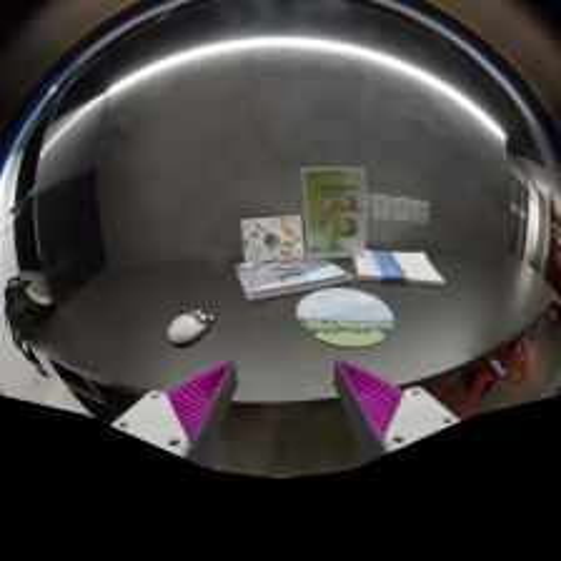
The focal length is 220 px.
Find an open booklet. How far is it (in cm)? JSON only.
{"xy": [284, 261], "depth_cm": 73.3}
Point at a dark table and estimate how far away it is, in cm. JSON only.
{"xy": [151, 296], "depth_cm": 56.4}
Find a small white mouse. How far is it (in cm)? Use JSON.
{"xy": [191, 326], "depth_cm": 39.5}
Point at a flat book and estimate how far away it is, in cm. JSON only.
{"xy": [396, 266], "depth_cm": 64.9}
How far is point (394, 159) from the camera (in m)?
0.672
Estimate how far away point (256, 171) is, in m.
0.697
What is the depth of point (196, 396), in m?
0.106
